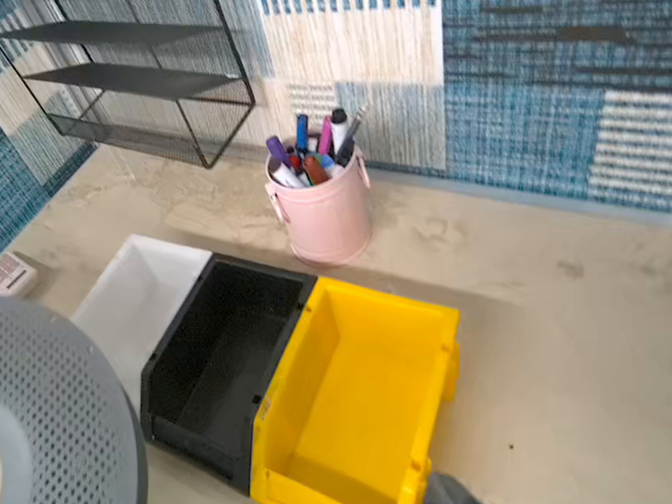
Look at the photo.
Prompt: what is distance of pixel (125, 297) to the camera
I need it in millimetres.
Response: 563 mm

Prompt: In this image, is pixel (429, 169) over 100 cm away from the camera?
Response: no

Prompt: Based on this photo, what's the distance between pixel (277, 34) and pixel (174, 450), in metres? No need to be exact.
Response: 0.46 m

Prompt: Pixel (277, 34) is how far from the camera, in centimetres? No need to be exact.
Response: 62 cm

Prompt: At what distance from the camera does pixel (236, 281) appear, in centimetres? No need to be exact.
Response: 53 cm

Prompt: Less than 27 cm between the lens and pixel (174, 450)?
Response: no

